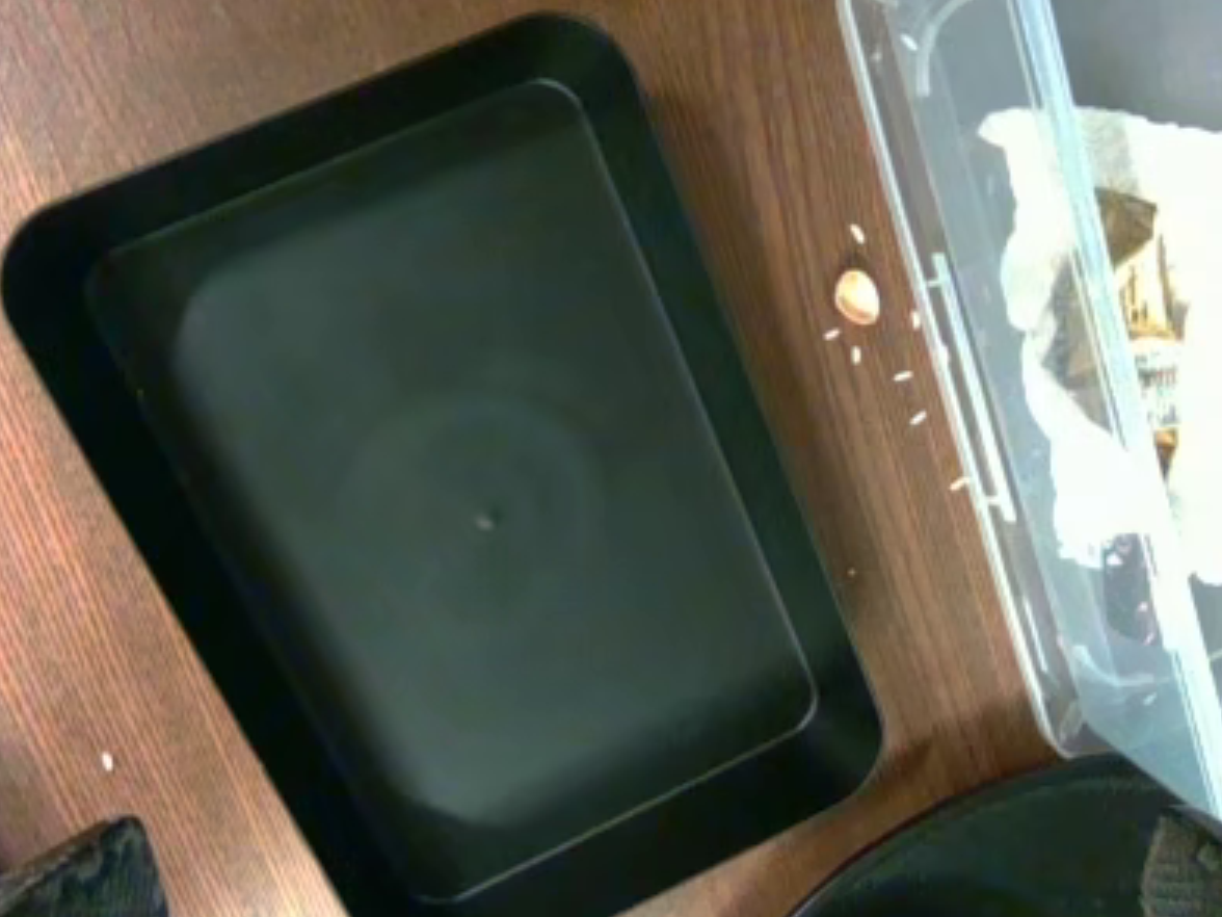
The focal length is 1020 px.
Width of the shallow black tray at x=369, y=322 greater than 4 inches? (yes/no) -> Yes
